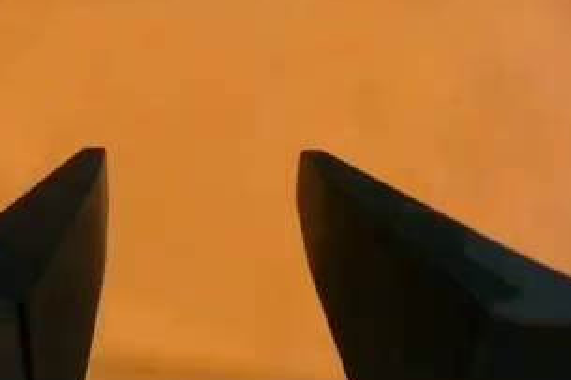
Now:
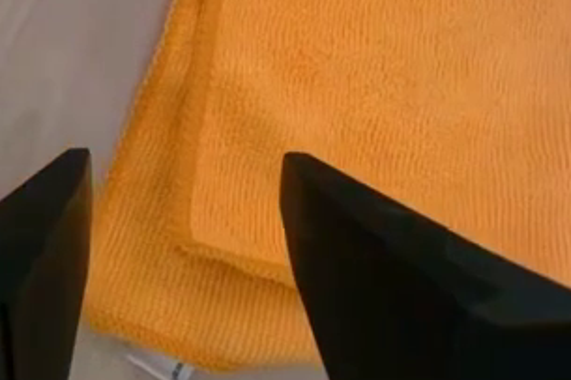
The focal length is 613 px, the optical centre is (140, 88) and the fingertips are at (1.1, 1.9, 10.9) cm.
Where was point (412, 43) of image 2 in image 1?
[167, 110]
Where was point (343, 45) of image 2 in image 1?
[99, 117]
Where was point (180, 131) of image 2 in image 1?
out of view
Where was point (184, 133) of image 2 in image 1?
out of view
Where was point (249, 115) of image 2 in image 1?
[4, 192]
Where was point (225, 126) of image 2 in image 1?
out of view
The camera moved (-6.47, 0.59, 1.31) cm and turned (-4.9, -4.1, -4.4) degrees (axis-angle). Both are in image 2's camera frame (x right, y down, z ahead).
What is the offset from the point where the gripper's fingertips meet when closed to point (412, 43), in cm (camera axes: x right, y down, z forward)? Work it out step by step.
Same point in image 1: (167, 110)
Lens distortion: small
With the camera's turn undone = (167, 110) rotated by (4.9, 4.1, 4.4) degrees = (211, 61)
Disparity in x = 211 - 412 = -201 px
Pixels from centre = 211 - 140 = 71 px
Depth = (focal length * move right - pixels from centre * move ahead) / disparity = (613 * (-6.47) - 71 * 1.31) / (-201) = (-3966.11 - 93.01) / (-201) = -4059.12 / (-201) = 20.2 cm
Right of the camera = (x - centre x) * depth / focal length = (412 - 140) * 20.2 / 613 = 9.0 cm
Down from the camera = (y - centre y) * depth / focal length = (43 - 88) * 20.2 / 613 = -1.5 cm
From the fingertips = (right, down, depth) - fingertips = (9.0, -1.5, 20.2) - (1.1, 1.9, 10.9) = (7.9, -3.4, 9.3) cm
Between the fingers? no
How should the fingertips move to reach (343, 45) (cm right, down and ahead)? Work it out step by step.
Same point in image 1: (99, 117)
Lens distortion: small
With the camera's turn undone = (99, 117) rotated by (4.9, 4.1, 4.4) degrees = (143, 63)
Disparity in x = 143 - 343 = -200 px
Pixels from centre = 143 - 140 = 3 px
Depth = (focal length * move right - pixels from centre * move ahead) / disparity = (613 * (-6.47) - 3 * 1.31) / (-200) = (-3966.11 - 3.93) / (-200) = -3970.04 / (-200) = 19.9 cm
Right of the camera = (x - centre x) * depth / focal length = (343 - 140) * 19.9 / 613 = 6.6 cm
Down from the camera = (y - centre y) * depth / focal length = (45 - 88) * 19.9 / 613 = -1.4 cm
From the fingertips = (right, down, depth) - fingertips = (6.6, -1.4, 19.9) - (1.1, 1.9, 10.9) = (5.5, -3.3, 9.0) cm
Between the fingers? no
